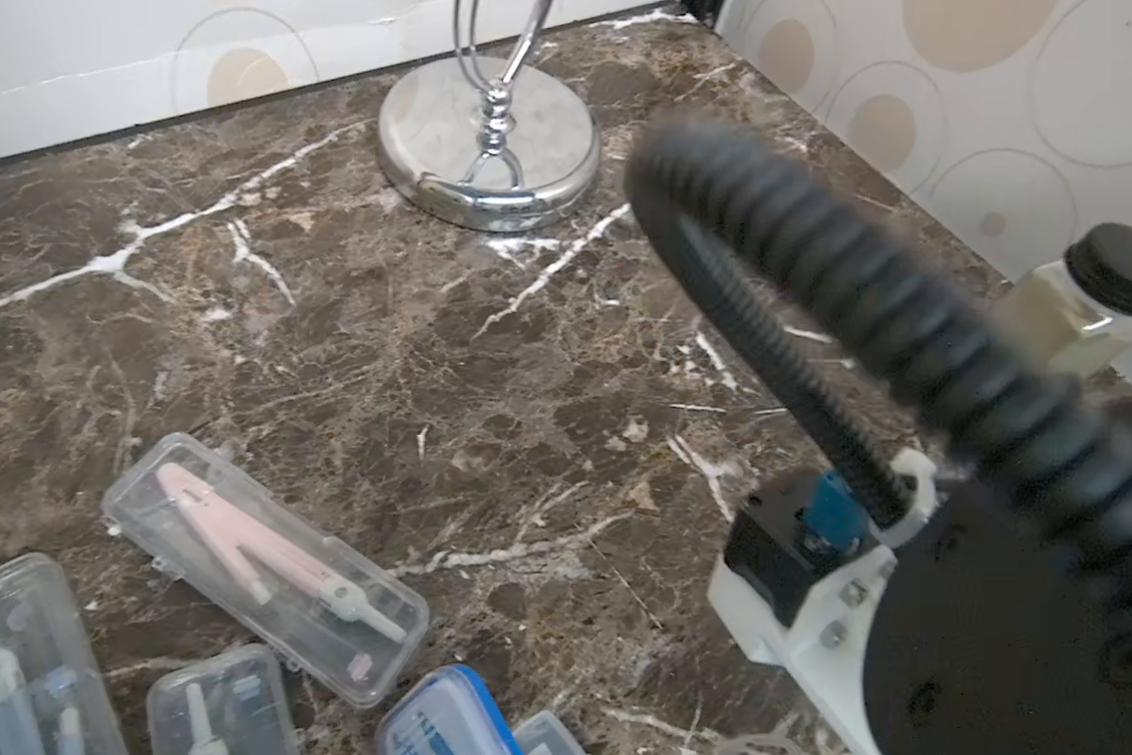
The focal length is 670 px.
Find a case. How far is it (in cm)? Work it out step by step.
Position in the image: (321, 602)
Edge pixels: (130, 470), (404, 663)
Size in the image = √((404 − 130)² + (663 − 470)²) = 335 px
Actual size ≈ 13.9 cm
Depth = focal length × actual size / size in the image = 670 × 13.9 / 335 = 27.8 cm
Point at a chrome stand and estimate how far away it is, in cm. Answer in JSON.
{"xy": [488, 133], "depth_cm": 41.7}
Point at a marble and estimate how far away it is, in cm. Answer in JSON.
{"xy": [488, 403], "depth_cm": 34.0}
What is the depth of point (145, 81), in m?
0.433
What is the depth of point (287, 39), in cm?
46.5
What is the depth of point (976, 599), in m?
0.096
